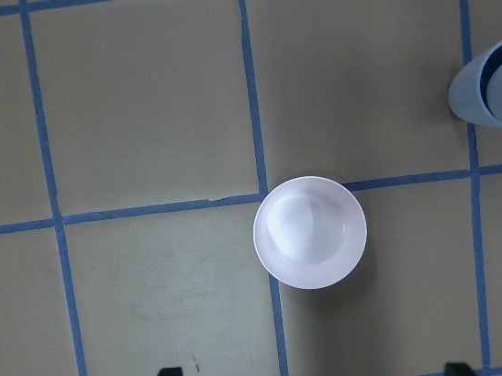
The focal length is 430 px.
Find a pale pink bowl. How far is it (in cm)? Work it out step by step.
Location: (309, 232)
Opposite edges: (253, 232), (367, 232)
Span in the image = 367 - 253 = 114 px
Real span ≈ 12.1 cm
Distance from the camera = focal length · real span / span in the image = 430 · 12.1 / 114 = 45.6 cm
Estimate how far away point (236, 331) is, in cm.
50.6
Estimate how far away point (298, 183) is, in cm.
45.4
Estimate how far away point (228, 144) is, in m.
0.483
